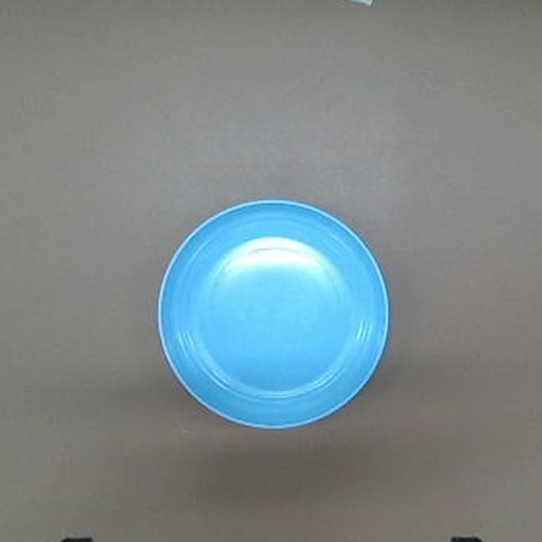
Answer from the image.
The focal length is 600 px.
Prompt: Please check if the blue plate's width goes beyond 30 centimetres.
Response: nope

